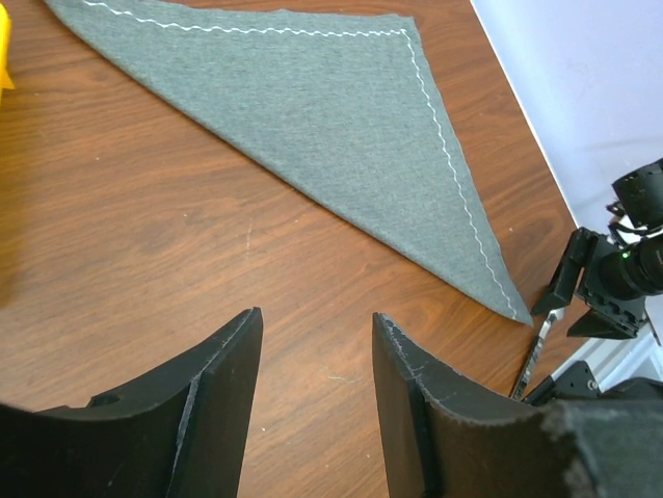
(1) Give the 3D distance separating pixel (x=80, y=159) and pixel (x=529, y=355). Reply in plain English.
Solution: It's about 0.586 m.
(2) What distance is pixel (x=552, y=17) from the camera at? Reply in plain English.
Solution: The depth is 0.643 m.
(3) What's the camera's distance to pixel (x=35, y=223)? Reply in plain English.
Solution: Looks like 0.355 m.
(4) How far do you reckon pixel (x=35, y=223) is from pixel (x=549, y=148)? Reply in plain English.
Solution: Around 0.726 m, point to point.
